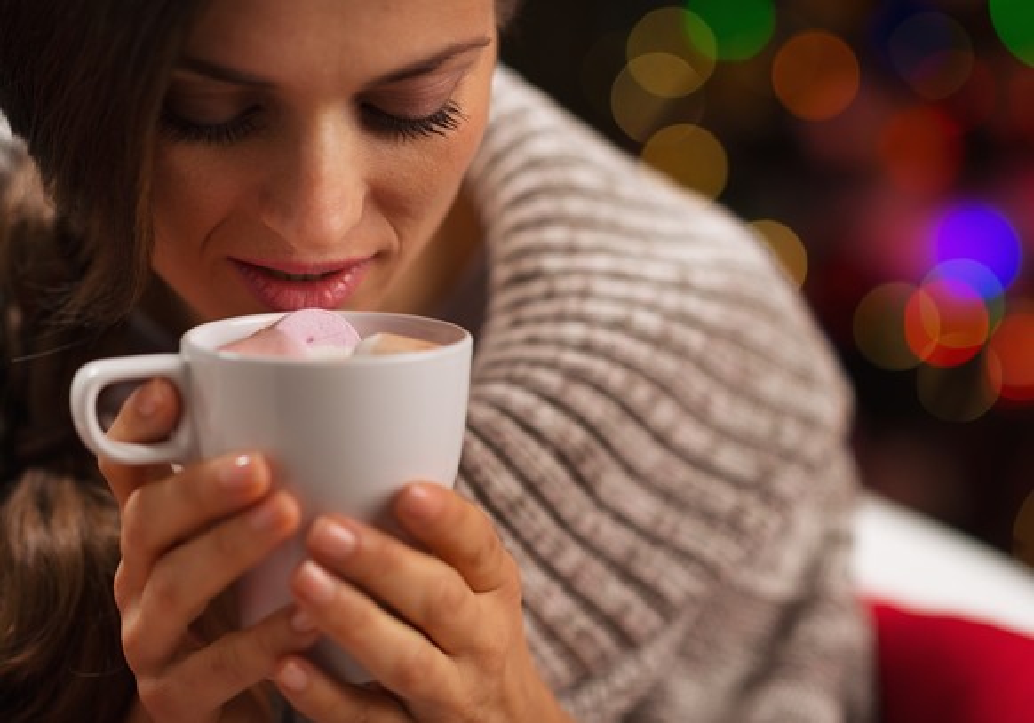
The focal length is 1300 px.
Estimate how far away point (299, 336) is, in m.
0.487
